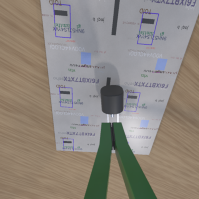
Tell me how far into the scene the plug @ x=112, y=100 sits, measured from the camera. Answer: It's roughly 160mm from the lens.
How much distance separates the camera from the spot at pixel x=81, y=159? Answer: 270mm.
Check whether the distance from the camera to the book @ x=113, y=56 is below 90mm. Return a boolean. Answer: false
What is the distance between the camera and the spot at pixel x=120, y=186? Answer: Maybe 311mm.
